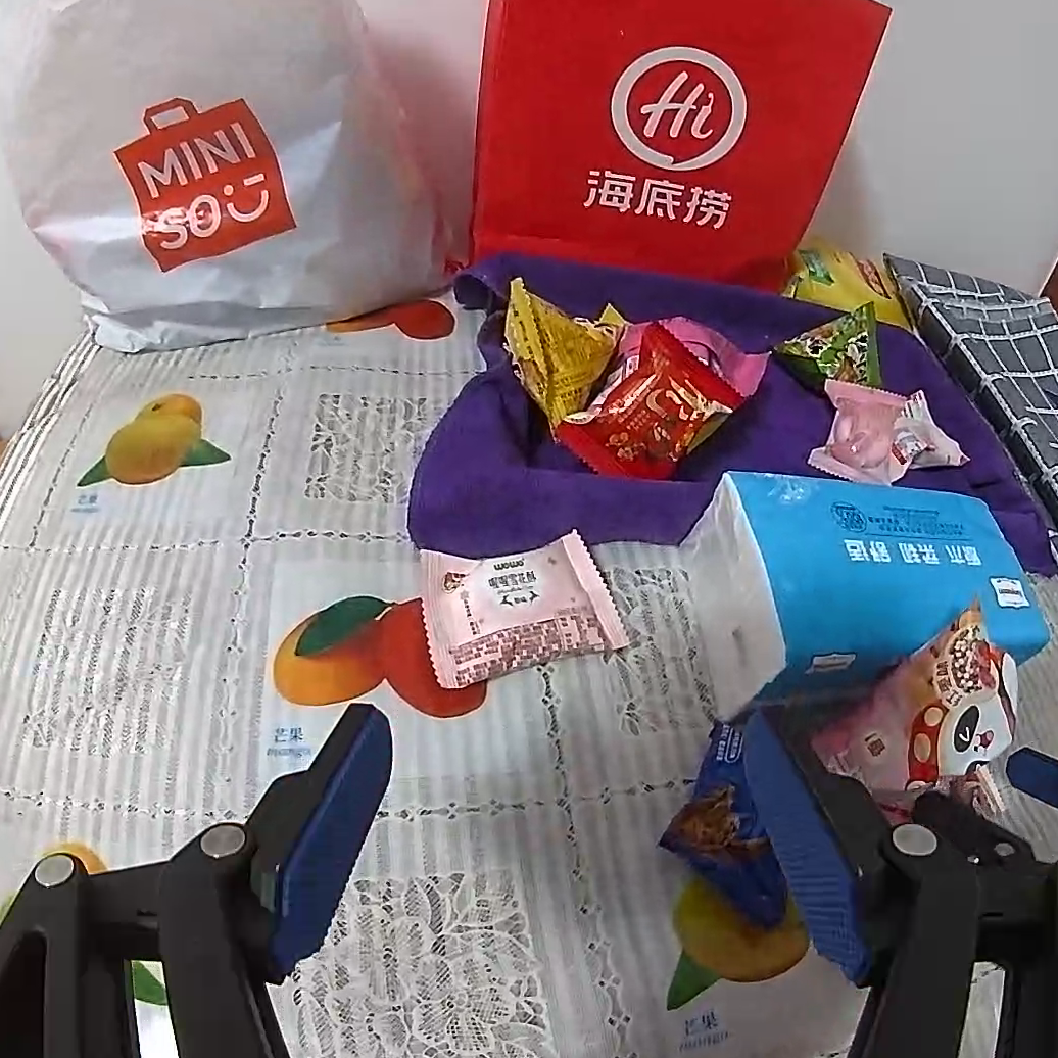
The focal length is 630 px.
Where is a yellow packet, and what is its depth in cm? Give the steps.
Location: (558, 352)
Endpoints: (505, 336), (594, 382)
Apparent span = sqrt((594 - 505)^2 + (382 - 336)^2) = 100 px
Real span ≈ 4.5 cm
Distance = focal length * real span / apparent span = 630 * 4.5 / 100 = 28.4 cm
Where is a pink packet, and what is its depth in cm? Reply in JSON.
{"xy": [495, 616], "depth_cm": 23.0}
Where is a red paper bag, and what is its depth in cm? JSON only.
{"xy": [671, 85], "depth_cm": 29.1}
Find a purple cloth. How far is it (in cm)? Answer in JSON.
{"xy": [495, 486], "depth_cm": 24.9}
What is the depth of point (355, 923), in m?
0.167
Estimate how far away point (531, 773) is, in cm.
21.2
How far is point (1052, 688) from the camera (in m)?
0.274
